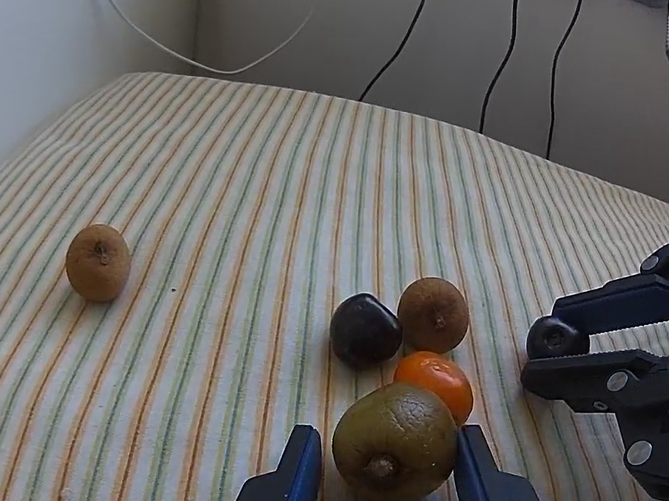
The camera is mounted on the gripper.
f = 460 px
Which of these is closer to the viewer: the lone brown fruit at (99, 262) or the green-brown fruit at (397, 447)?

The green-brown fruit.

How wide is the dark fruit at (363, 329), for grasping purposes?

~2.3 centimetres.

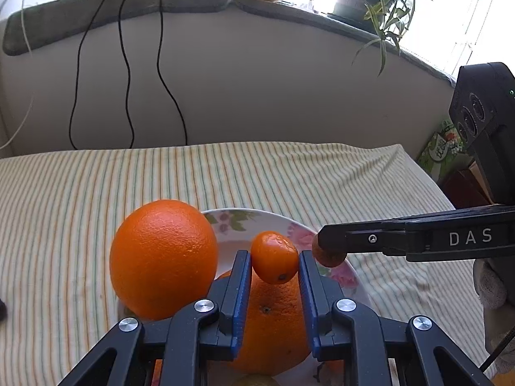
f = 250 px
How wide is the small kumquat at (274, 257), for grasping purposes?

~2.2 centimetres.

